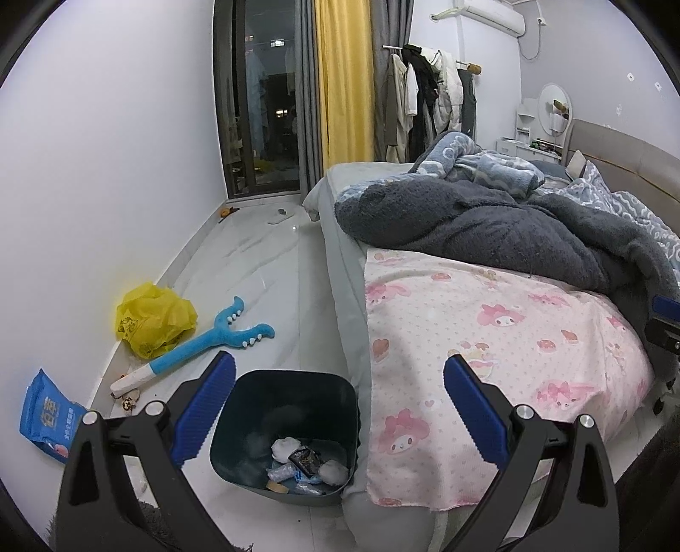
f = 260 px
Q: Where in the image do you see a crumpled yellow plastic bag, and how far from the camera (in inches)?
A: 155,319, 30.1 inches
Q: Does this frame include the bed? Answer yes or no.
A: Yes.
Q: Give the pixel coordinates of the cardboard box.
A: Can't see any cardboard box.
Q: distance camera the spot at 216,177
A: 75.9 inches.
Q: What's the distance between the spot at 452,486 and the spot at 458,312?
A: 8.1 inches.
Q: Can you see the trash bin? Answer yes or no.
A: Yes.
